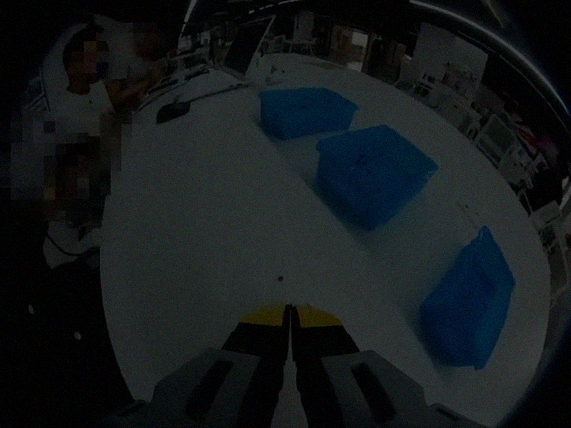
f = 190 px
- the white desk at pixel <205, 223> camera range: 207 millimetres
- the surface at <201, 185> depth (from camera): 239 millimetres
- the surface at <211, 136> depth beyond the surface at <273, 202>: 82 millimetres
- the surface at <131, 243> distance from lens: 182 millimetres
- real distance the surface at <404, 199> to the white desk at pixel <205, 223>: 238 millimetres
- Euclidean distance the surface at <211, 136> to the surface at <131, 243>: 232 millimetres
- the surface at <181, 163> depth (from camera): 266 millimetres
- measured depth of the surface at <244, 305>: 160 millimetres
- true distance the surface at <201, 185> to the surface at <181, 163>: 75 millimetres
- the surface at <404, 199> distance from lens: 195 millimetres
